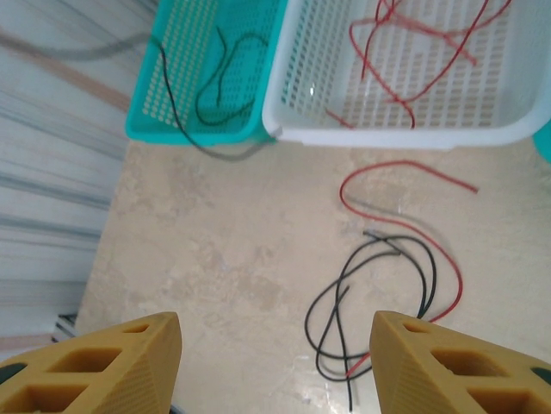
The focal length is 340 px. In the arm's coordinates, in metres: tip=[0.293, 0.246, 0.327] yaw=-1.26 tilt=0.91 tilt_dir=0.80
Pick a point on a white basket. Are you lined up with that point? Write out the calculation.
White basket: pixel (494, 103)
Where the gripper would land, going straight down: (435, 316)
Offset right in the picture ≈ 0.085 m
Offset up in the picture ≈ 0.210 m
Picture right, in the arm's axes = (cos(yaw), sin(yaw)) = (cos(-1.26), sin(-1.26)) = (0.306, -0.952)
Picture up, in the arm's axes = (-sin(yaw), cos(yaw)) = (0.952, 0.306)
Move = offset right · picture right + offset up · picture up = 0.085 · (0.306, -0.952) + 0.210 · (0.952, 0.306) = (0.226, -0.017) m
New position = tip + move = (0.293, 0.246) + (0.226, -0.017) = (0.519, 0.229) m
Distance to move = √(0.226² + (-0.017)²) = 0.227 m
Lined up (within 0.02 m)? 0.227 ≥ 0.02, so no
